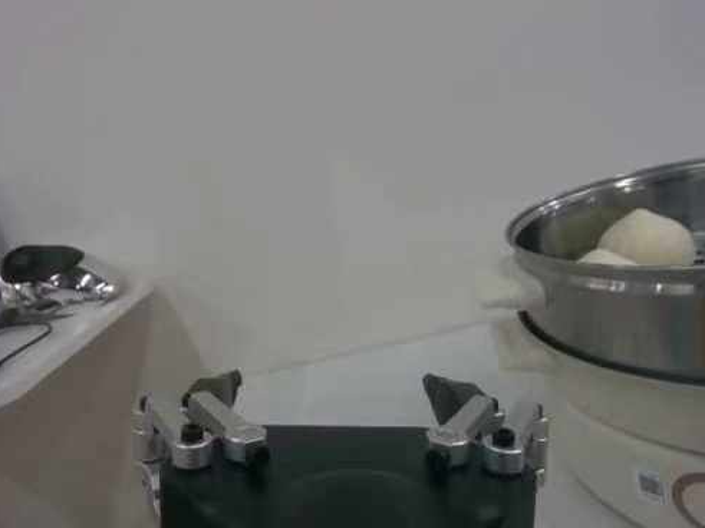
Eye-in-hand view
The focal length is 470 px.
How far from the surface at [431, 218] is the surface at [513, 225]?
A: 49 centimeters
B: 28 centimeters
B
Quick one: depth of the surface at [497, 109]?
A: 68 centimeters
B: 40 centimeters
A
Less than 25 centimeters between the lens and the surface at [513, 225]?
A: No
B: Yes
A
Depth estimate for the surface at [460, 247], please.
A: 141 centimeters
B: 73 centimeters
B
what is distance of the surface at [62, 238] to the camera
A: 143 centimeters
B: 72 centimeters
B
